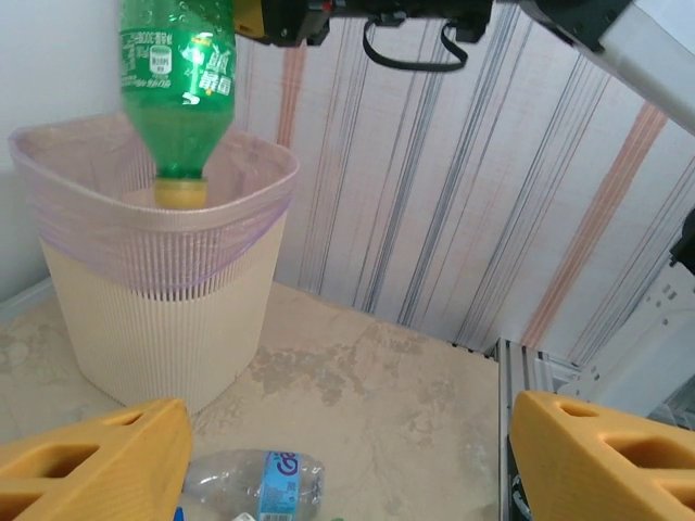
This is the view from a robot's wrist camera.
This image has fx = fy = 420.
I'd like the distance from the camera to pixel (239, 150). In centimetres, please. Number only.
55.1
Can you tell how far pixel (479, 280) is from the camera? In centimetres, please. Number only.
74.7
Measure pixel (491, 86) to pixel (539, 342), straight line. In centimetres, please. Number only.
45.5
